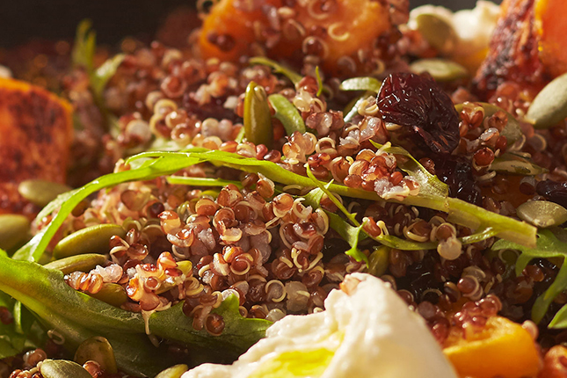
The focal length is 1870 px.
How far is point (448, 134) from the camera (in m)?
0.277
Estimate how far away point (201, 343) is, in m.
0.265
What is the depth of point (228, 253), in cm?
26.4
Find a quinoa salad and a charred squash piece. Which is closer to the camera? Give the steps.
Quinoa salad: pixel (323, 220), depth ~ 26.6 cm
Charred squash piece: pixel (289, 16), depth ~ 31.4 cm
Compare the depths: 26.6 < 31.4
Answer: quinoa salad
